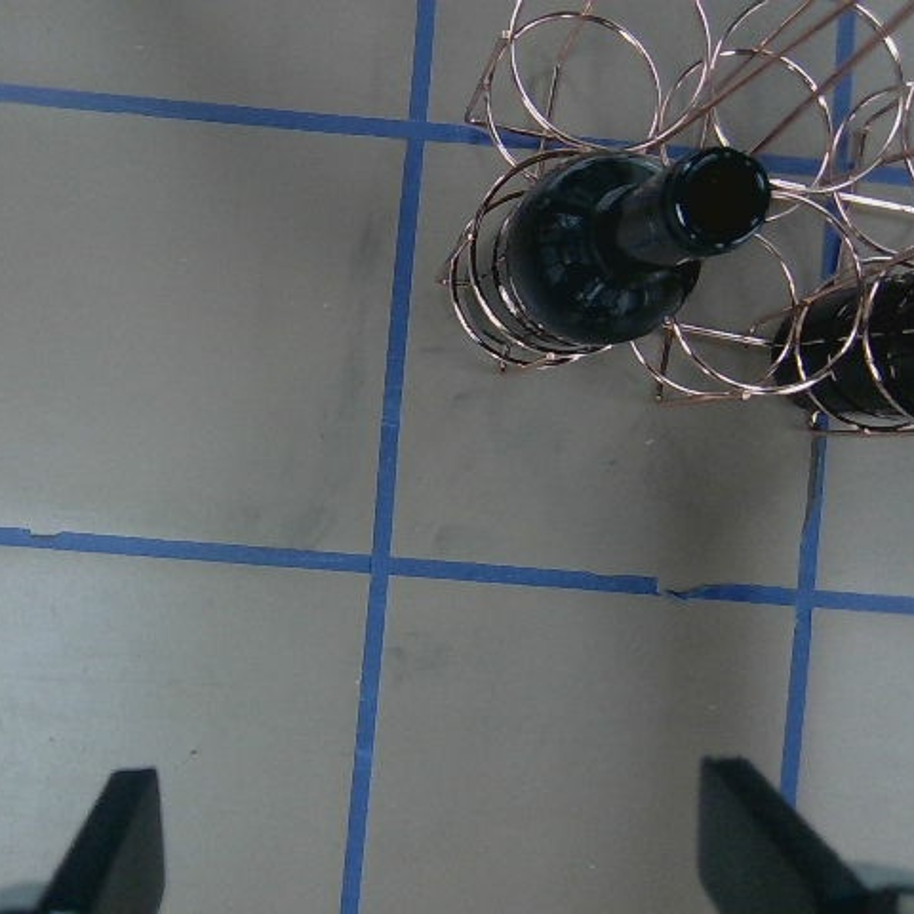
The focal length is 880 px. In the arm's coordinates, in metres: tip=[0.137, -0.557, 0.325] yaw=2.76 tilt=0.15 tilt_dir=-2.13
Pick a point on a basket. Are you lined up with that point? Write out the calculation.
Basket: at (640, 79)
Spot straight below the gripper: (368, 594)
Gap right in the image ≈ 0.153 m
Gap up in the image ≈ 0.279 m
Image right, in the arm's axes = (cos(yaw), sin(yaw)) = (cos(2.76), sin(2.76)) = (-0.928, 0.372)
Image up, in the arm's axes = (-sin(yaw), cos(yaw)) = (-0.372, -0.928)
Move = gap right × image right + gap up × image up = 0.153 × (-0.928, 0.372) + 0.279 × (-0.372, -0.928) = (-0.246, -0.202) m
Goal = tip + move = (0.137, -0.557) + (-0.246, -0.202) = (-0.109, -0.759) m
Length of the move = √((-0.246)² + (-0.202)²) = 0.318 m
Lined up (within 0.02 m)? 0.318 ≥ 0.02, so no
